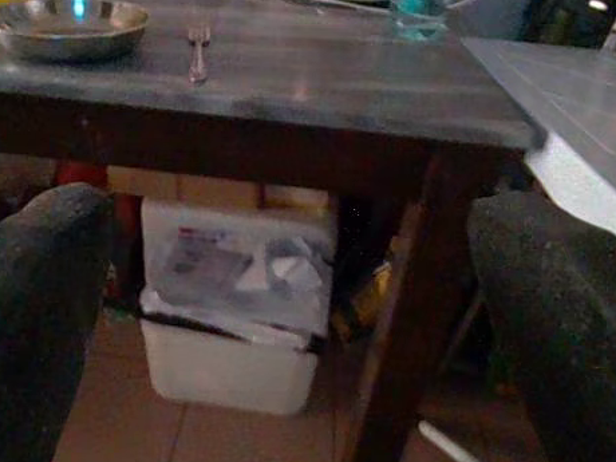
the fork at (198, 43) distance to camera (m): 0.540
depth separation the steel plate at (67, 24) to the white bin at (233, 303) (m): 0.388
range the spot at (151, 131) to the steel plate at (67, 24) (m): 0.169
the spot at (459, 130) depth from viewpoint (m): 0.456
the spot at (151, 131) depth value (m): 0.474
